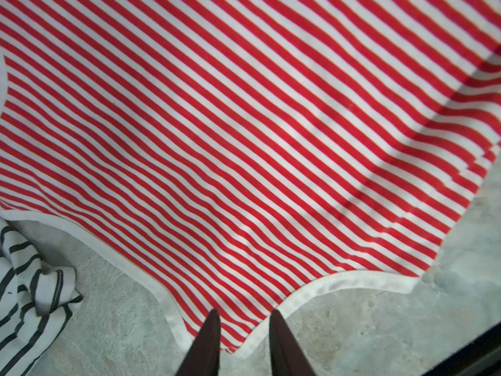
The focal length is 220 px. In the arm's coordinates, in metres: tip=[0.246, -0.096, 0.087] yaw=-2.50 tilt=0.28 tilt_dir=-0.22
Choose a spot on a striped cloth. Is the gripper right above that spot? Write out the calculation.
Striped cloth: pixel (11, 300)
Where the gripper would land: (261, 233)
Error right in the image ≈ -0.230 m
Error up in the image ≈ -0.066 m
Image right, in the arm's axes = (cos(yaw), sin(yaw)) = (cos(-2.50), sin(-2.50)) = (-0.801, -0.598)
Image up, in the arm's axes = (-sin(yaw), cos(yaw)) = (0.598, -0.801)
Move = error right × image right + error up × image up = -0.230 × (-0.801, -0.598) + (-0.066) × (0.598, -0.801) = (0.145, 0.190) m
Target = tip + move = (0.246, -0.096) + (0.145, 0.190) = (0.391, 0.094) m
Length of the move = √(0.145² + 0.190²) = 0.239 m
Lined up (within 0.02 m)? 0.239 ≥ 0.02, so no
